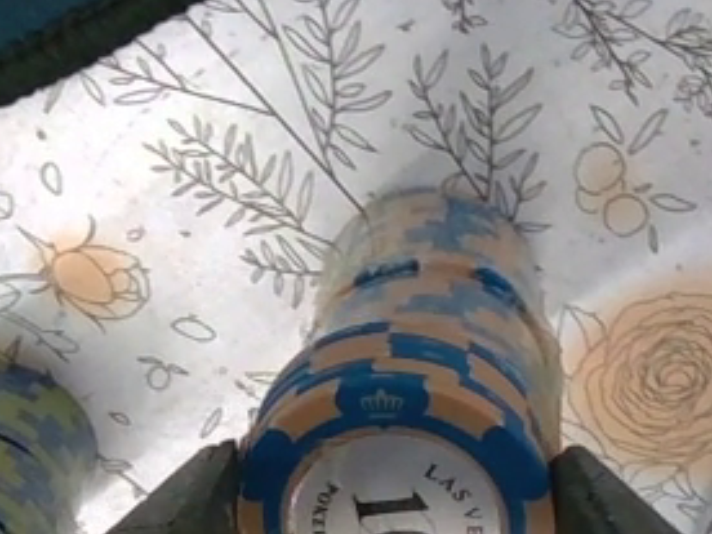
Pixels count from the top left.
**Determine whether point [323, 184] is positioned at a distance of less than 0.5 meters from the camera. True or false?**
True.

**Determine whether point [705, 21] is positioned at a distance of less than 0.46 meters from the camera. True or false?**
True.

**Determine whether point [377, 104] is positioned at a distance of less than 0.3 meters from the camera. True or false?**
True.

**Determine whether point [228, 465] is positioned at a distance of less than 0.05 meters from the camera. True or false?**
False.

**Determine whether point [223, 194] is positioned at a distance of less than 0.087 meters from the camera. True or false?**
False.

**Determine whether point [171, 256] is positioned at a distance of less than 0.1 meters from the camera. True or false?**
False.

